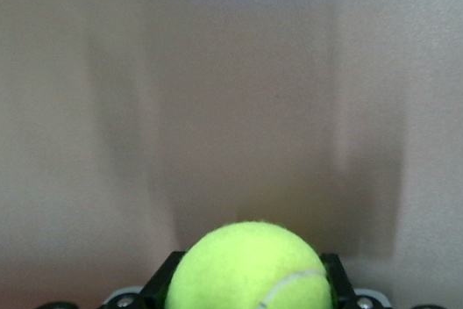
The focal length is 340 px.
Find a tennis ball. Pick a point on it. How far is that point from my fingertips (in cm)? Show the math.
Where the fingertips would meet: at (256, 269), depth ≈ 16.4 cm
Tennis ball: at (248, 291), depth ≈ 11.3 cm
Forward = object depth - fingertip depth = 11.3 - 16.4 = -5.1 cm
Right of the fingertips ≈ 0.1 cm
Down from the fingertips ≈ -1.1 cm
Total distance = √(forward² + right² + down²) = √((-5.1)² + 0.1² + (-1.1)²) = 5.2 cm
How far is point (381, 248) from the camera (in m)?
0.144
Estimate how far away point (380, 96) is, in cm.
13.5
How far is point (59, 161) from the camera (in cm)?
17.0
